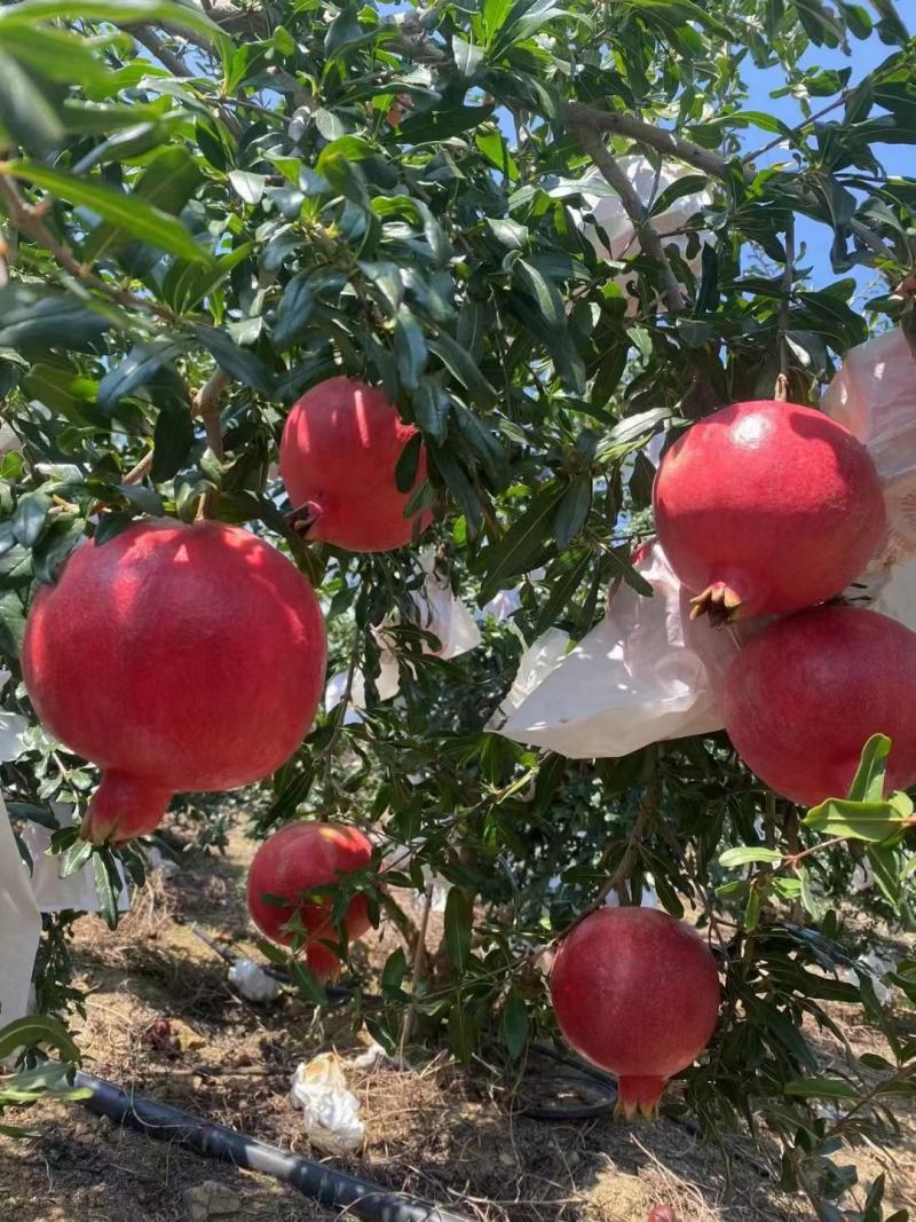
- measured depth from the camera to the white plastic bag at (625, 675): 0.673 metres.
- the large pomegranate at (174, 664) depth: 0.482 metres.
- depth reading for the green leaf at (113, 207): 0.383 metres.
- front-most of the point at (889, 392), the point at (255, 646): The point at (255, 646).
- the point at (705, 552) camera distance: 0.563 metres.
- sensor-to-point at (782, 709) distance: 0.564 metres.
